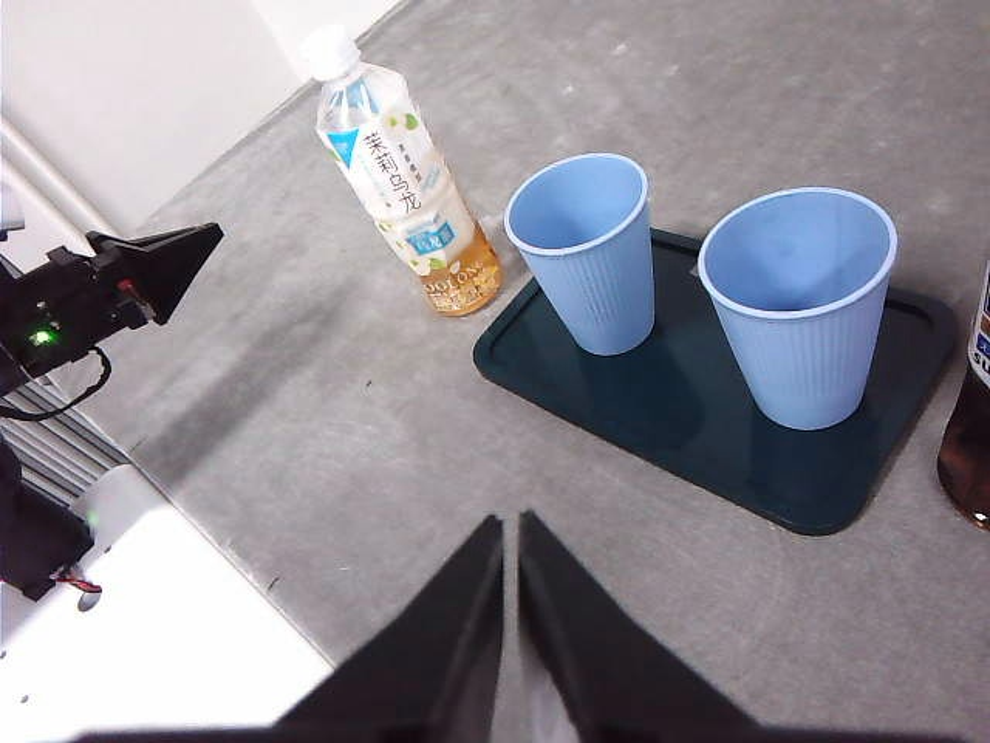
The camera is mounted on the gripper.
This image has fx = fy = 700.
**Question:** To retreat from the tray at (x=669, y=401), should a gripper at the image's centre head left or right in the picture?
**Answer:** Left.

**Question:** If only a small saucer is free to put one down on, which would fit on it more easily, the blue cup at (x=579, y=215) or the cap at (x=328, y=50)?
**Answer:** The cap.

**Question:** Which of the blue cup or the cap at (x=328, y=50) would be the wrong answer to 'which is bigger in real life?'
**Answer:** The cap.

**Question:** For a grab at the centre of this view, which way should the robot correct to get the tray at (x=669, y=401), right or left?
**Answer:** Right.

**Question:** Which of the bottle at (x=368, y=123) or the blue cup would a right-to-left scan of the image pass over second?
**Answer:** The bottle.

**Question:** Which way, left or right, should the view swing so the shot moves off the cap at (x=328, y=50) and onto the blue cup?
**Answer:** Right.

